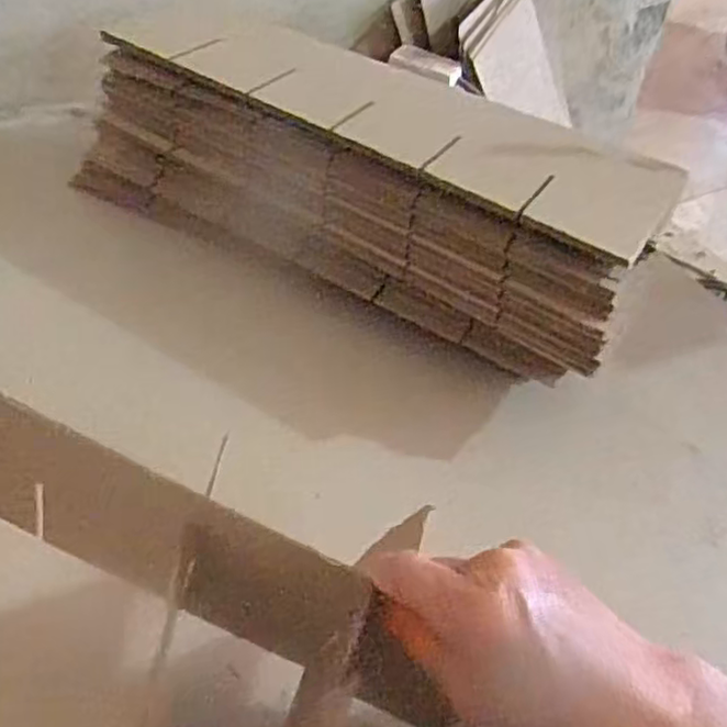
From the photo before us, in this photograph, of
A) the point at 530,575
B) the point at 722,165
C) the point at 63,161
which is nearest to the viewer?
the point at 530,575

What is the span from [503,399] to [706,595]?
7.40 inches

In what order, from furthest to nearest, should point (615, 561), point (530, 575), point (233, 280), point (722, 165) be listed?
point (722, 165) > point (233, 280) > point (615, 561) > point (530, 575)

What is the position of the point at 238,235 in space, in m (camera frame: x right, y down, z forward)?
(-0.103, -0.106, 0.615)

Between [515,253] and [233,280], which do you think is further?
[233,280]

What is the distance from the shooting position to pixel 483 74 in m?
0.943

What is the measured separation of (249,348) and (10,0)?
1.415 ft

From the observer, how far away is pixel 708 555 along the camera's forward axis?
506 mm

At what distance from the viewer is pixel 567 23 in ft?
3.468

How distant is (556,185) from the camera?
570 mm

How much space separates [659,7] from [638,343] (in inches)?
30.47

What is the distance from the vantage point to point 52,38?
754mm

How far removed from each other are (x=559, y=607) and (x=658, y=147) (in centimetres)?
172.2

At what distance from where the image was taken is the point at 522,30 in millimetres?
982

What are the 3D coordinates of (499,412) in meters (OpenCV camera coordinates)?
(0.101, 0.036, 0.553)

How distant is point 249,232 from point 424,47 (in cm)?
46.9

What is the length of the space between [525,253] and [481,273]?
0.114 ft

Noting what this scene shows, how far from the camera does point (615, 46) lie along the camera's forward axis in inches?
45.00

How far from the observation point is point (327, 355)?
603 mm

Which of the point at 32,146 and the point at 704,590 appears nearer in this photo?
the point at 704,590

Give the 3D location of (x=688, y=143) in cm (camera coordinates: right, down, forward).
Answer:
(76.1, -51.6, 173.6)

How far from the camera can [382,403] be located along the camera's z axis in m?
0.587

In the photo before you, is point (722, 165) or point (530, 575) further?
point (722, 165)
